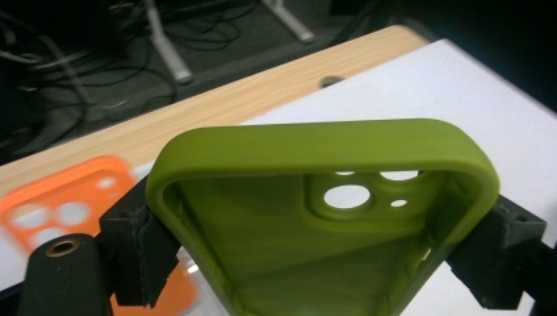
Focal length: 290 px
Is distance camera to the spot at x=482, y=69 smaller than 40in? -> Yes
Please tell me the depth of the spot at x=313, y=119 as seen from the camera. (Unit: inches) -> Approximately 15.6in
Determine whether the spot at x=407, y=236 is positioned farther from the camera than the spot at x=138, y=50. -> No
Depth check: which is nearer the camera, the spot at x=531, y=200 or the spot at x=184, y=152? -> The spot at x=184, y=152
depth of the spot at x=210, y=33
(Unit: inches) -> Approximately 61.5in
